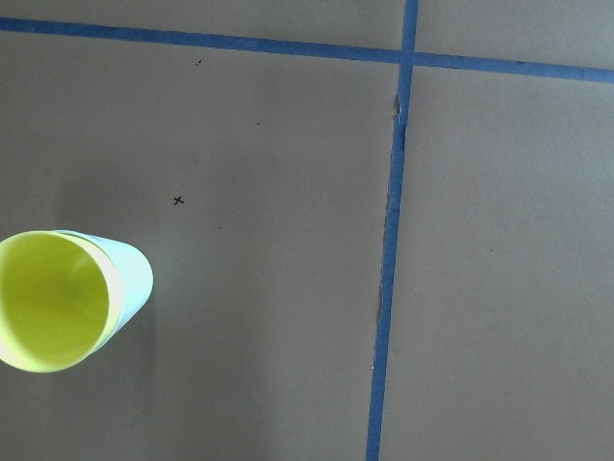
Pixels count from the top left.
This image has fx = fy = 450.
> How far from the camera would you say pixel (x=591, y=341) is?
350 millimetres
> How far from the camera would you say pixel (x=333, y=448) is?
348 millimetres
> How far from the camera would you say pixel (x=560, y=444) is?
350 millimetres
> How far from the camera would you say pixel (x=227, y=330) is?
345 millimetres
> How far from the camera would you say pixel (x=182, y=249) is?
344 millimetres
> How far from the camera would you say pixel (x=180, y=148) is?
343 millimetres
